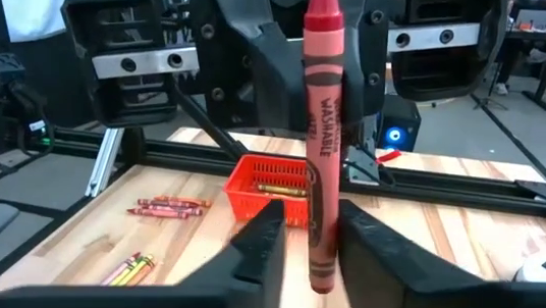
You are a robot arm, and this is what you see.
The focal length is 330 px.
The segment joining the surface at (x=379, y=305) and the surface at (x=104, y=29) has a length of 0.15 m.
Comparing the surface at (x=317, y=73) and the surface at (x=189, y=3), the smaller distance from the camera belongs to the surface at (x=317, y=73).
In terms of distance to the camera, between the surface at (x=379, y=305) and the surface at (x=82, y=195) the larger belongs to the surface at (x=82, y=195).
